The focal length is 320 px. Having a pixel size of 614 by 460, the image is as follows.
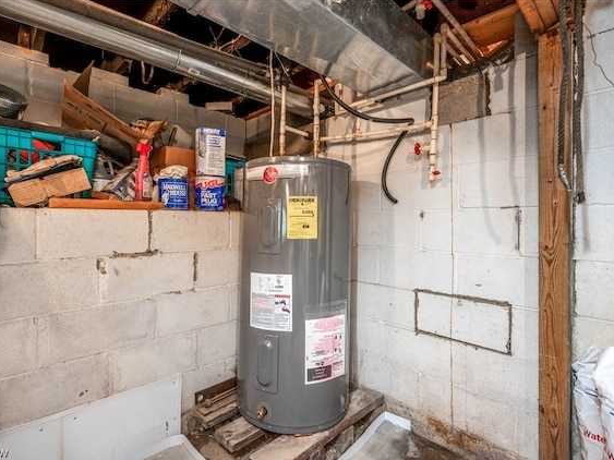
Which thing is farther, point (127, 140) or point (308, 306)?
point (127, 140)

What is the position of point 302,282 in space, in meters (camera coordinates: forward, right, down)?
(1.40, -0.02, 0.23)

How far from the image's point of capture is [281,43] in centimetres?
121

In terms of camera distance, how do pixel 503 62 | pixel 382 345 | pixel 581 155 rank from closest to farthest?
pixel 581 155, pixel 503 62, pixel 382 345

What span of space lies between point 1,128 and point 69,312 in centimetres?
79

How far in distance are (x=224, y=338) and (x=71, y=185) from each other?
1.04 m

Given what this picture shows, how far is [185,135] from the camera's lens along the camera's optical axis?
2.02m

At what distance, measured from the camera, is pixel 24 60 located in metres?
1.67

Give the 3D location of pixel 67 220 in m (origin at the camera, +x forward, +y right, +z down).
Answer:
(1.23, -0.96, -0.04)

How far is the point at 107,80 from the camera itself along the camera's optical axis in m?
1.95

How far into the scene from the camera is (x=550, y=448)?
4.11ft

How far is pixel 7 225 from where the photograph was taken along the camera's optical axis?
1099 millimetres

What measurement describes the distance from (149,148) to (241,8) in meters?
0.88

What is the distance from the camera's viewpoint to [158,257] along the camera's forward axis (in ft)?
4.89

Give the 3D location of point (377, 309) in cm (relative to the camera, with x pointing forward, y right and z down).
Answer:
(180, 39, 44)

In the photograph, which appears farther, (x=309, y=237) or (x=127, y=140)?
(x=127, y=140)

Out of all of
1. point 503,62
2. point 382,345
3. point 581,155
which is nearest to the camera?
point 581,155

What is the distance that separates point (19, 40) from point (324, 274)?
6.94 ft

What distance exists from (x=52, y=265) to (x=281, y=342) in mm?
971

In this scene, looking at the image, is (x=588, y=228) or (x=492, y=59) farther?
(x=492, y=59)

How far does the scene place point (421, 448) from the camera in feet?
5.09

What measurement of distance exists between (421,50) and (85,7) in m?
1.41

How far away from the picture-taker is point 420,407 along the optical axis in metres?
1.63
